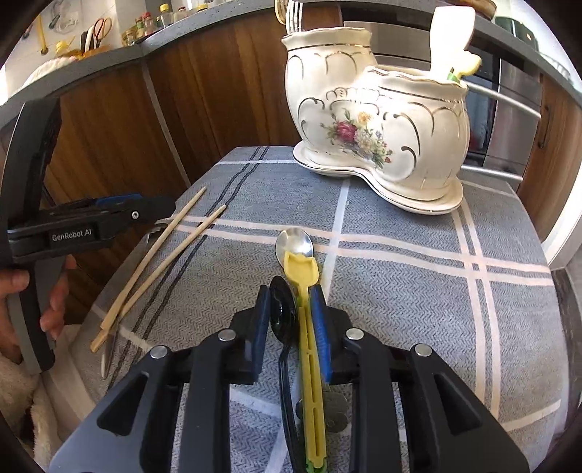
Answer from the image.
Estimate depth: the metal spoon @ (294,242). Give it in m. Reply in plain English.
The estimated depth of the metal spoon @ (294,242) from the camera is 0.164 m.

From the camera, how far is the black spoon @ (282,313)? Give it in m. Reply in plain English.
Looking through the camera, the black spoon @ (282,313) is about 0.116 m away.

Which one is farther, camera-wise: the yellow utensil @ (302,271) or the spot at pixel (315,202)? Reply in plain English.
Checking the yellow utensil @ (302,271) against the spot at pixel (315,202), the farther from the camera turns out to be the spot at pixel (315,202).

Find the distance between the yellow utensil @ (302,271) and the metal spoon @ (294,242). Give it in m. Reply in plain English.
The Euclidean distance from the yellow utensil @ (302,271) to the metal spoon @ (294,242) measures 0.027 m.

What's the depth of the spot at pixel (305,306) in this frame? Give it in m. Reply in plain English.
From the lens, the spot at pixel (305,306) is about 0.123 m away.

